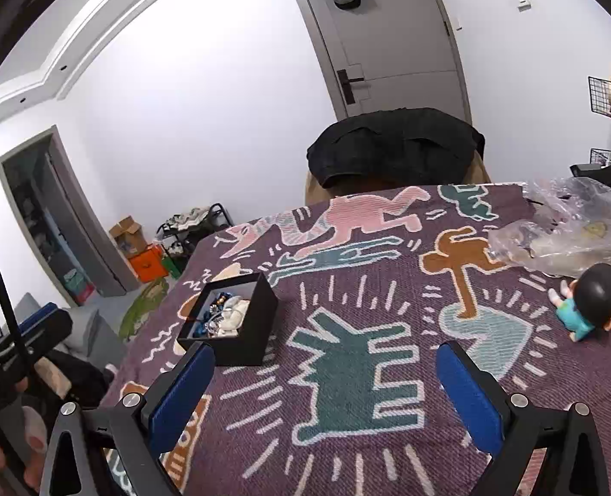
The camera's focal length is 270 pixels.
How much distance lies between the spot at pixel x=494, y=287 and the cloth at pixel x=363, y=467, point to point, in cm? 26.0 cm.
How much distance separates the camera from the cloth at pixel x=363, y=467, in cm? 16.5 cm.
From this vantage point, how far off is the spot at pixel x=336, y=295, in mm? 363 mm.
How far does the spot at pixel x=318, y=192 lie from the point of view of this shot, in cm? 73.8 cm.
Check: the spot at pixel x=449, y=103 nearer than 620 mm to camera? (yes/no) No.
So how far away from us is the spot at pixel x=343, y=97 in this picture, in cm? 146.3 cm.
